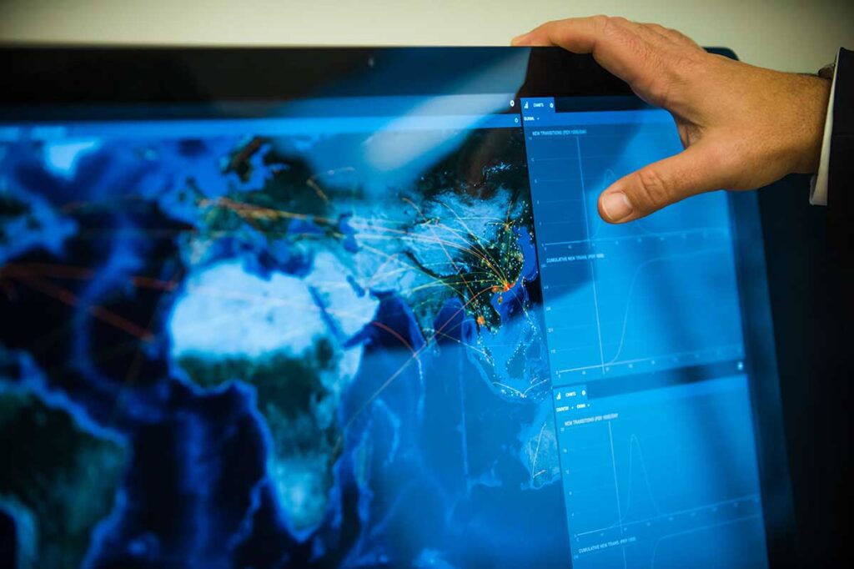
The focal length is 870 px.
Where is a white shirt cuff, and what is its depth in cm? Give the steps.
Pixel: (825, 155)
Opposite edges: (816, 203), (837, 53)
Apparent span = √((837 − 816)² + (203 − 53)²) = 151 px
Real span ≈ 8.0 cm
Depth = focal length × real span / apparent span = 870 × 8.0 / 151 = 46.1 cm
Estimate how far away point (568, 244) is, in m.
0.400
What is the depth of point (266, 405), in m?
0.352
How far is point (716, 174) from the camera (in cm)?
42.8
